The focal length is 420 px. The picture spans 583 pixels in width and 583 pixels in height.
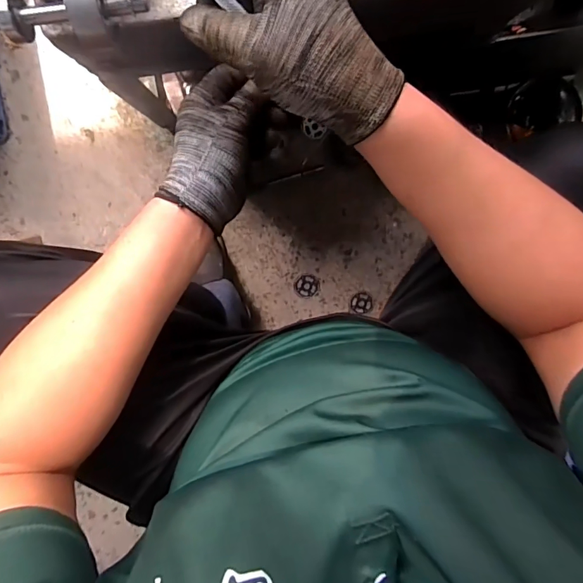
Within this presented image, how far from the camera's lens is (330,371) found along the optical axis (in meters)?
0.38

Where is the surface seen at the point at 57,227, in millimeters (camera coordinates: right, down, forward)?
(-443, -122, 783)

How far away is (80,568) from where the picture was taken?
278mm

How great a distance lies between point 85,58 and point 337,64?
286 millimetres

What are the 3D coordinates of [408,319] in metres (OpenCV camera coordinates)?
(0.135, 0.031, 0.493)

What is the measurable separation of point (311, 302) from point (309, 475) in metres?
0.56

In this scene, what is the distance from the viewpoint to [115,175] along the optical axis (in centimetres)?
77.2

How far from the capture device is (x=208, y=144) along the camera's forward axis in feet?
1.08

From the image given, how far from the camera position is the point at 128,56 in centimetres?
41.3

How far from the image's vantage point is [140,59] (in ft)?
1.38

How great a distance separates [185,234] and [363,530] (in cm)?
24.5

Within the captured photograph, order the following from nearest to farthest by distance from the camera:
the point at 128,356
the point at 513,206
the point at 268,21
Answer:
the point at 268,21, the point at 513,206, the point at 128,356

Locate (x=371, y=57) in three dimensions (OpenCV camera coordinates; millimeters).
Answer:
(48, -140, 248)

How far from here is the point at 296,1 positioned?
0.23 meters

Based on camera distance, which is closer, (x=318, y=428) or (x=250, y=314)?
(x=318, y=428)

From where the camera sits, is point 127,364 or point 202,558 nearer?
point 202,558

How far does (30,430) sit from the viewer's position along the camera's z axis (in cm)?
29.8

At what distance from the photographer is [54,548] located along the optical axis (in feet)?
0.88

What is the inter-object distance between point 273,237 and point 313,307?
0.531 feet

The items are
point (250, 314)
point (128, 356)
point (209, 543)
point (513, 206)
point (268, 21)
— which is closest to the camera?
point (268, 21)

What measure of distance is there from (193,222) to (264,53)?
0.15 meters

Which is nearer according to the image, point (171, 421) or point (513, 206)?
point (513, 206)

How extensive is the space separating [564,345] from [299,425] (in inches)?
8.12
